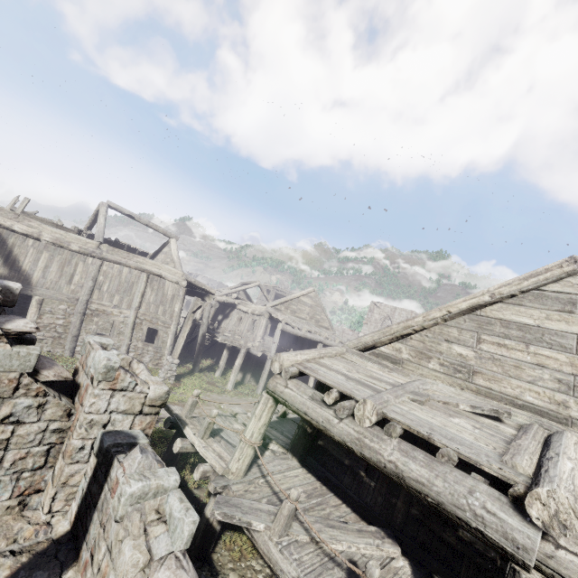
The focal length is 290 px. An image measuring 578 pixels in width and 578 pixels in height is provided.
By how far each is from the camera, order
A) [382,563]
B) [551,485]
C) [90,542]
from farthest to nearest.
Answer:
[382,563], [90,542], [551,485]

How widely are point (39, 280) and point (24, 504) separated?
11879 millimetres

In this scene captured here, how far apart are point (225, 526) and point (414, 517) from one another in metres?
4.41

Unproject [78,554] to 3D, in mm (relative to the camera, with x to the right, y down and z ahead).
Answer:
(-3238, 4084, 4438)

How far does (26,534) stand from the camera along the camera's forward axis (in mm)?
4516

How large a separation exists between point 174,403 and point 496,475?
12410mm

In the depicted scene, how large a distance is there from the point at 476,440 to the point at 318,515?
3.45 m

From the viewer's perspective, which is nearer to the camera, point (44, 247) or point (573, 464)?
point (573, 464)

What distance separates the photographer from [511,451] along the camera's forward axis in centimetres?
387

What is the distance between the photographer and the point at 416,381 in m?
6.01

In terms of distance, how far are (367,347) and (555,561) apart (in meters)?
4.96

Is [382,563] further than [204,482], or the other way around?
[204,482]

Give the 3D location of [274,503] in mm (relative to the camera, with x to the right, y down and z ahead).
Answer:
(-290, 4169, 5617)

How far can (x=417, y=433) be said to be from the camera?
14.0 feet

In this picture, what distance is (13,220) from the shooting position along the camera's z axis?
41.7 ft

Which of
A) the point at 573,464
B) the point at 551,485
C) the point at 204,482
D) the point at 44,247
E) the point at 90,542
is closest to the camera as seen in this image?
the point at 551,485

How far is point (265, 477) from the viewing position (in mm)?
6375

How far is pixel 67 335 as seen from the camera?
559 inches

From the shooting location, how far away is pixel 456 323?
6.44 m

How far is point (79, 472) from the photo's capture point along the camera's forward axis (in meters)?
5.02

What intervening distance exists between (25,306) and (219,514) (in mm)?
23107

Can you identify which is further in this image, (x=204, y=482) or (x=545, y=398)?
(x=204, y=482)

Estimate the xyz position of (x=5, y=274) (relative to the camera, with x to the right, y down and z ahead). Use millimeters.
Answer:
(-12369, -651, 12625)
